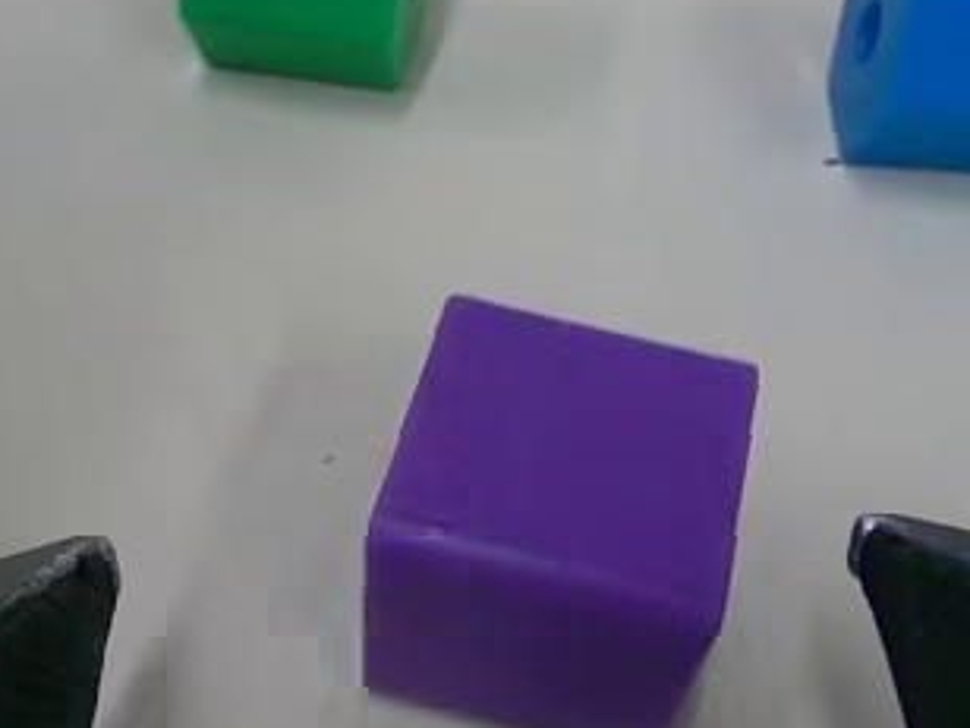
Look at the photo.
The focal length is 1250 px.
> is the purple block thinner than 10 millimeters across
No
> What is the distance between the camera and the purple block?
98 millimeters
